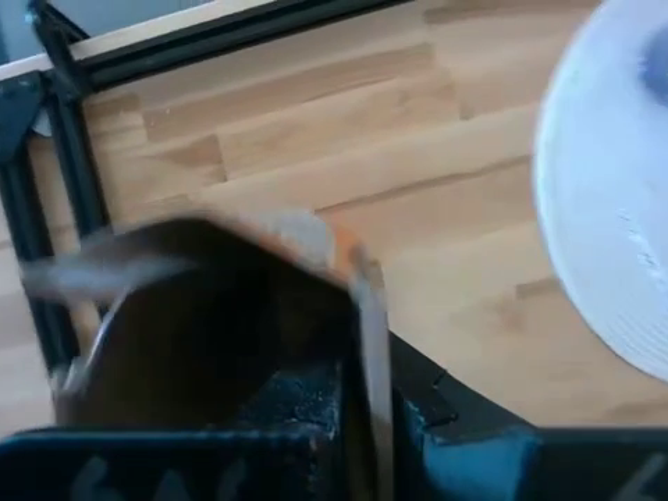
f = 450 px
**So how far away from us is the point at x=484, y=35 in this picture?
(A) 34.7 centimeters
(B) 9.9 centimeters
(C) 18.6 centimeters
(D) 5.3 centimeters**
A

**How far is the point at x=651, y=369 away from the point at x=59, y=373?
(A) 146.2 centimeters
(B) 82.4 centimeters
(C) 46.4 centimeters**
C

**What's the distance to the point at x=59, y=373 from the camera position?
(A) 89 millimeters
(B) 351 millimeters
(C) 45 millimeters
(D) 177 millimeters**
B

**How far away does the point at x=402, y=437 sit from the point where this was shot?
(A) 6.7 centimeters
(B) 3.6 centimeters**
A

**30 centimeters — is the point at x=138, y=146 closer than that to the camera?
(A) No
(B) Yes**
A

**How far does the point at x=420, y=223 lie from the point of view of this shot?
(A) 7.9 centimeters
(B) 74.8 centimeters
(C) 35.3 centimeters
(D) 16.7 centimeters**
C

